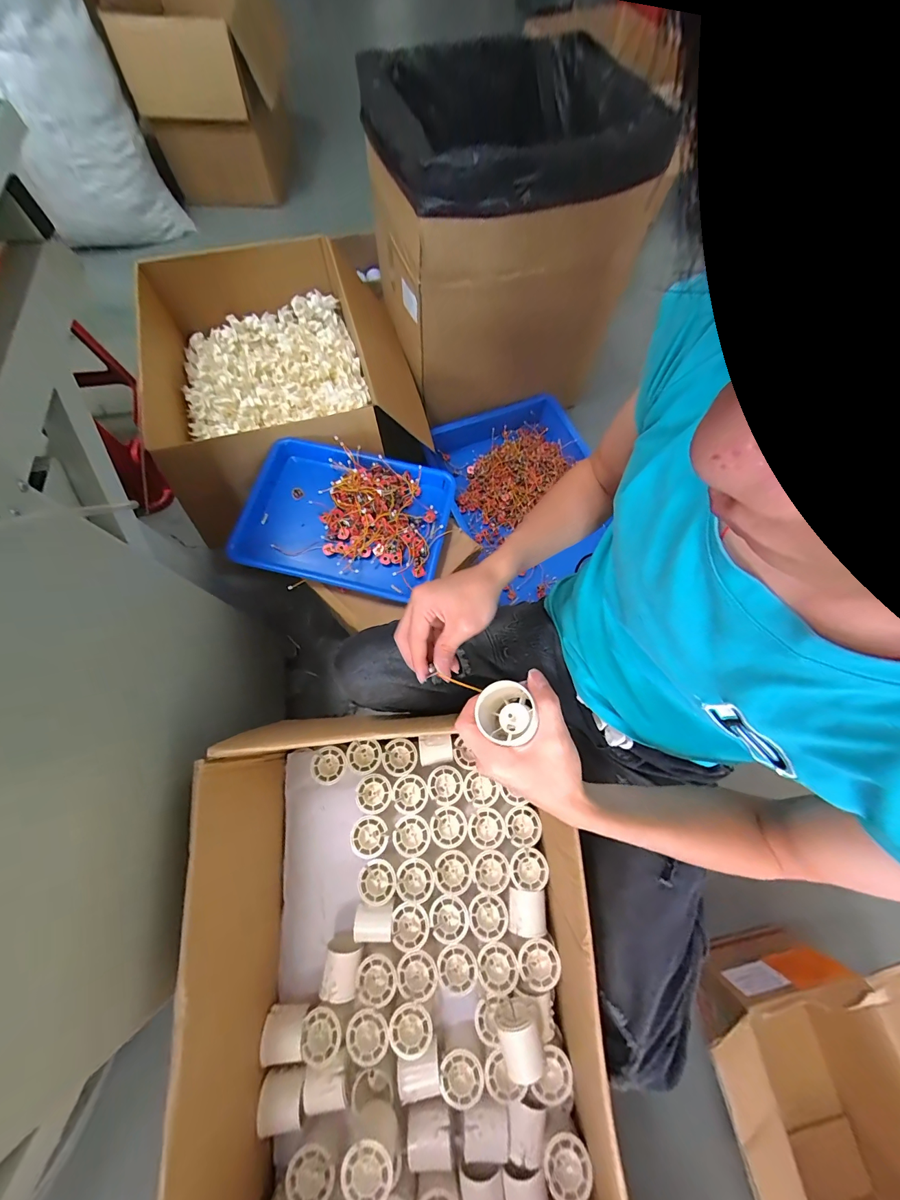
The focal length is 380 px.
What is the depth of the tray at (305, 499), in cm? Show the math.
Edges: (248, 496), (443, 545)
Real size ≈ 34.2 cm
Apparent size = sqrt((443 - 248)^2 + (545 - 496)^2) = 201 px
Depth = focal length * real size / apparent size = 380 * 34.2 / 201 = 64.7 cm
